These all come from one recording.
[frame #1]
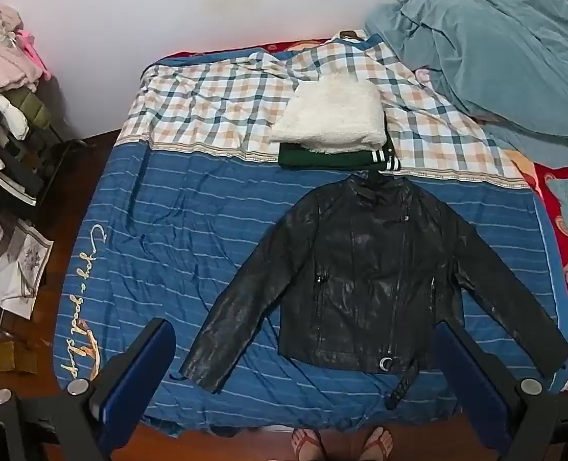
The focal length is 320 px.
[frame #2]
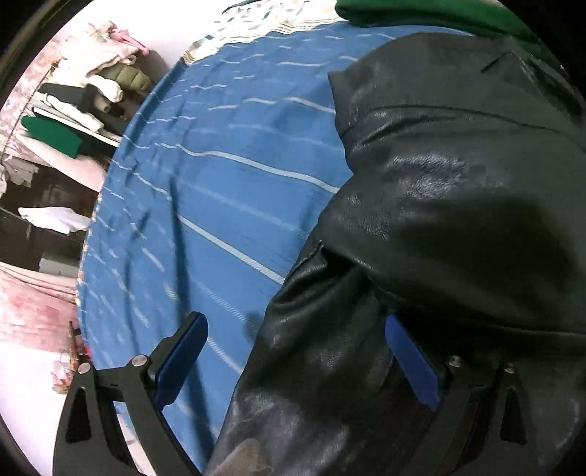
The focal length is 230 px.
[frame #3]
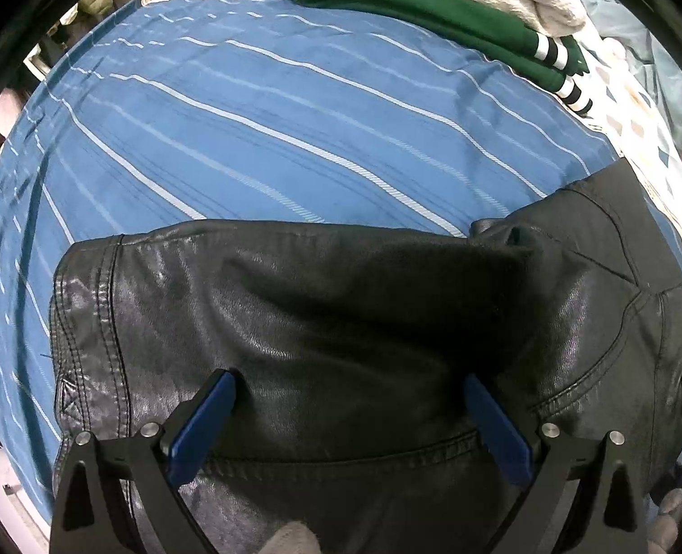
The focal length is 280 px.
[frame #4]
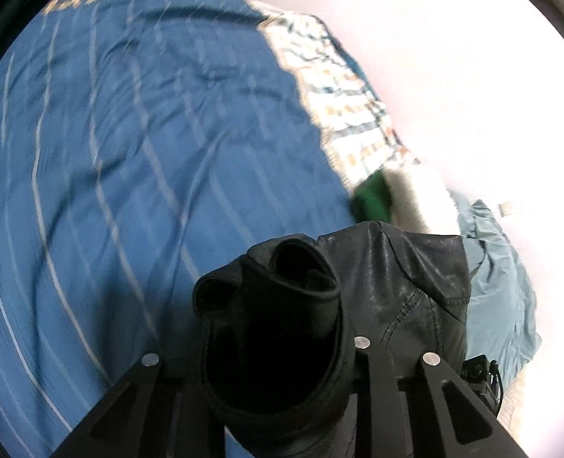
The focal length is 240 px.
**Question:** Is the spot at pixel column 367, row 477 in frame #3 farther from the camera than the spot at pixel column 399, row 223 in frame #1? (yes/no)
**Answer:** No.

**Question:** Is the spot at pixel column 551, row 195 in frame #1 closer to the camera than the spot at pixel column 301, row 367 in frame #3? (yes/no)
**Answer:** No.

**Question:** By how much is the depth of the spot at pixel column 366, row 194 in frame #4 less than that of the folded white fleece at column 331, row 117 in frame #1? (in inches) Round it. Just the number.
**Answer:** 13

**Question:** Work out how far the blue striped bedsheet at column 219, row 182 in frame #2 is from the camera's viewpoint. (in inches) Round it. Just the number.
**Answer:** 8

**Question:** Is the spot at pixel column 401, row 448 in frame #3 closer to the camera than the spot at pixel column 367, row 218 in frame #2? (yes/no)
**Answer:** No.

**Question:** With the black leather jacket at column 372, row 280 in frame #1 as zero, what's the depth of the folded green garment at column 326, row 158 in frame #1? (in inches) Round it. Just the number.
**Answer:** 7

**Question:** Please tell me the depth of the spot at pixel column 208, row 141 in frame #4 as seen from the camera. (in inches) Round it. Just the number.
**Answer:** 10

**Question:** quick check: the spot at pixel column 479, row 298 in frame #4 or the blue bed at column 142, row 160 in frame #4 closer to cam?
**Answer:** blue bed at column 142, row 160 in frame #4

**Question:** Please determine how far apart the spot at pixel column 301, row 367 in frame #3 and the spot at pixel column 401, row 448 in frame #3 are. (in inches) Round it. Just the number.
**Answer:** 2

